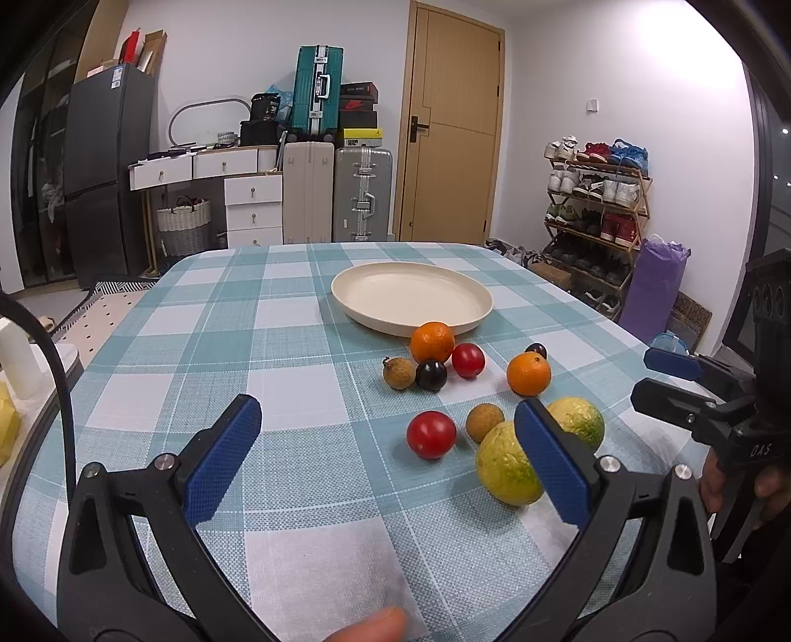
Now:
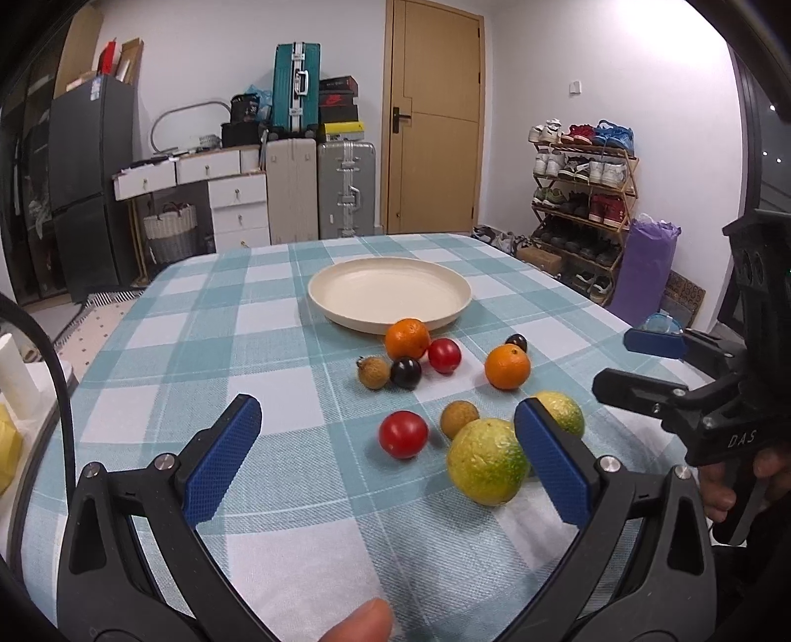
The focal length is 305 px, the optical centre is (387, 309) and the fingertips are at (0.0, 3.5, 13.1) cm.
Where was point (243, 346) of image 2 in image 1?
[263, 340]
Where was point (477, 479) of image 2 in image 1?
[509, 478]
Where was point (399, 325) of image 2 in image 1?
[425, 327]
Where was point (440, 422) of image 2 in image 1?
[466, 424]
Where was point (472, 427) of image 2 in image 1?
[502, 428]
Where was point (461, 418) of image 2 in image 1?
[488, 420]
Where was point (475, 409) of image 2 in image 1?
[501, 412]
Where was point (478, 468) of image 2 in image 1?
[510, 467]
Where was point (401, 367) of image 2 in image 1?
[427, 369]
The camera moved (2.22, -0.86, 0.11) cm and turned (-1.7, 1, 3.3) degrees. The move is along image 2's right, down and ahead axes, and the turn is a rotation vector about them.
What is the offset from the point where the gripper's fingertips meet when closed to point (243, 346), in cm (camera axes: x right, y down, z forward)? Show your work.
Same point in image 1: (263, 340)
Lens distortion: too large to triangulate
Depth ≈ 33.3 cm
Right of the camera ≈ -17.1 cm
Down from the camera ≈ 4.5 cm
Offset = (right, down, depth) - fingertips = (-17.1, 4.5, 33.3) - (0.0, 3.5, 13.1) = (-17.1, 1.0, 20.2) cm
Would the fingertips close on that exact spot? no
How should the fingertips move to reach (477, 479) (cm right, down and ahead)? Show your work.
Same point in image 1: (509, 478)
Lens distortion: too large to triangulate
Depth ≈ 15.6 cm
Right of the camera ≈ 5.4 cm
Down from the camera ≈ 10.2 cm
Offset = (right, down, depth) - fingertips = (5.4, 10.2, 15.6) - (0.0, 3.5, 13.1) = (5.4, 6.7, 2.5) cm
Would the fingertips close on that exact spot? no
